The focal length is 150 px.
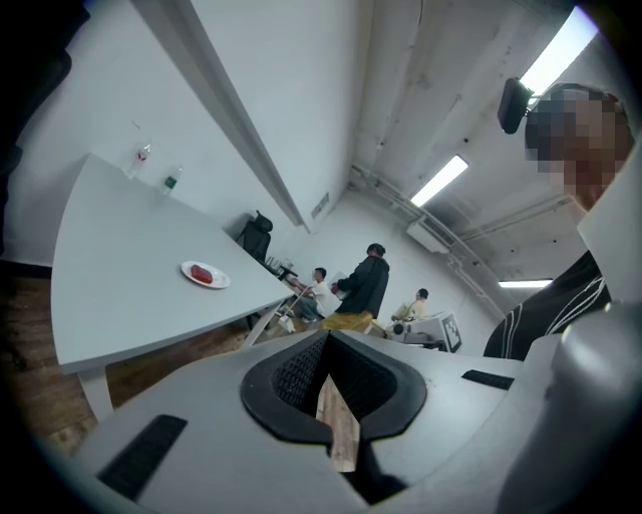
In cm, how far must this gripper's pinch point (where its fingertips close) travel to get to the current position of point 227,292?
44.3

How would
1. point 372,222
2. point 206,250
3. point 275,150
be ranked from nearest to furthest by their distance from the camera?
1. point 206,250
2. point 275,150
3. point 372,222

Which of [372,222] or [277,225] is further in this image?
[372,222]

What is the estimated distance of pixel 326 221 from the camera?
3522 mm

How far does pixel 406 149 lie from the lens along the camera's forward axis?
1875 millimetres

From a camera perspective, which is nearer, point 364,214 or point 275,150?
point 275,150

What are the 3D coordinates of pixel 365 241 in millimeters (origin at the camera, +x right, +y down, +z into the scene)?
(953, -355, 3400)

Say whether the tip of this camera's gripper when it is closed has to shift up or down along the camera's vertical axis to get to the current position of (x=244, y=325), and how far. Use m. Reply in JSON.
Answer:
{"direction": "down", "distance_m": 0.653}

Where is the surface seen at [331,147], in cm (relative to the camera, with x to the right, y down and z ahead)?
(9.9, -144.2, 174.1)

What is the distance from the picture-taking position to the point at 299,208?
7.112ft

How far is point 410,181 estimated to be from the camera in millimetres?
2386

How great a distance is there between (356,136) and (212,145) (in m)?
2.161

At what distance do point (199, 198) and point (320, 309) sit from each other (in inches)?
92.31

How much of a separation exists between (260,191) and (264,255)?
749 mm

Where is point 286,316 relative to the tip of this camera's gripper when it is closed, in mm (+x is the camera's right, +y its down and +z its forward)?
(-553, 816, 1980)

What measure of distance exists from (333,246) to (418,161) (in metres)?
2.345

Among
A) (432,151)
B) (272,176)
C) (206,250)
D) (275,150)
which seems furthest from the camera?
(432,151)

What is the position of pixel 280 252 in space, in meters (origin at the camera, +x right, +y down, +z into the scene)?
(-0.874, -0.089, 2.982)

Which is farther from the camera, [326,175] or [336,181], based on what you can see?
[336,181]

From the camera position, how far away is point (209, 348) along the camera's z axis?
2.775ft

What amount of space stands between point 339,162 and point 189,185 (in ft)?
6.997

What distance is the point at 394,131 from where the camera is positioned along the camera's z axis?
68.24 inches

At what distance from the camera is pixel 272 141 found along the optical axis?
3.265ft

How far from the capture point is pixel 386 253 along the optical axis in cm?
333.8

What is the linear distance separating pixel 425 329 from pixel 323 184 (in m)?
2.488

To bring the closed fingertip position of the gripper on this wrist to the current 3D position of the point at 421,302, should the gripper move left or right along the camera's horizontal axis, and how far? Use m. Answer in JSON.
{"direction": "right", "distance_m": 1.475}

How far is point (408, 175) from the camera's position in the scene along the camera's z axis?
90.33 inches
